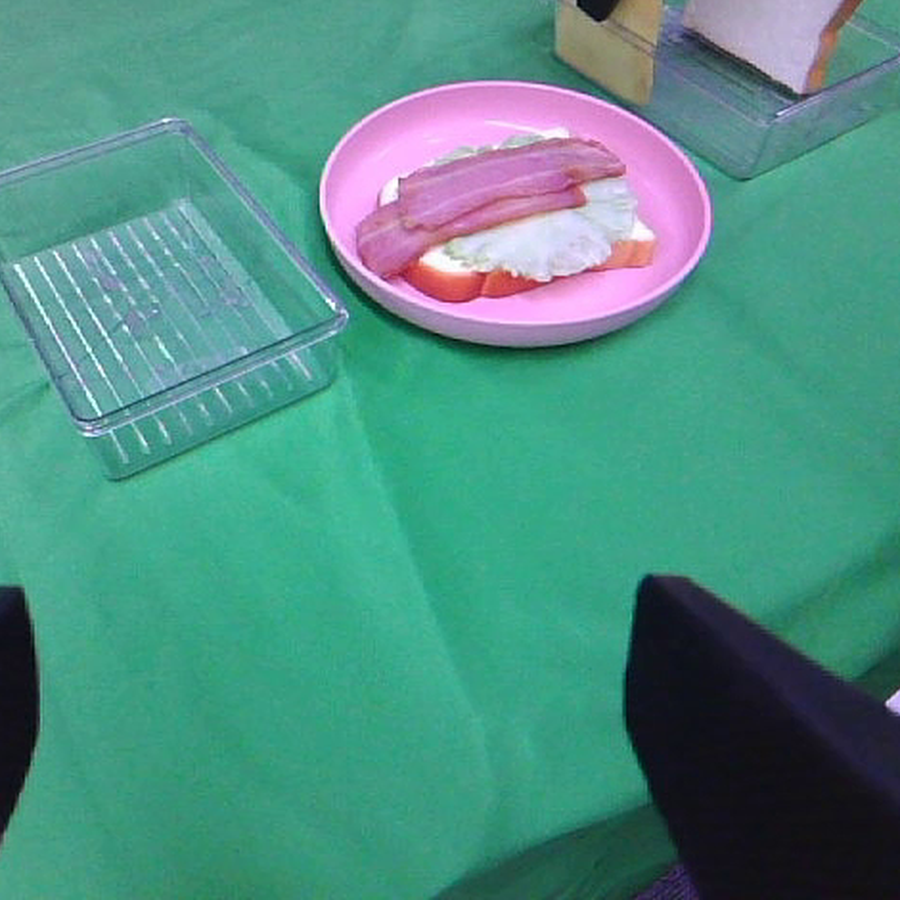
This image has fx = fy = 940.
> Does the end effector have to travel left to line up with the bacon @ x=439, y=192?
Nope.
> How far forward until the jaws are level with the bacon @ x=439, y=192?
Around 0.420 metres.
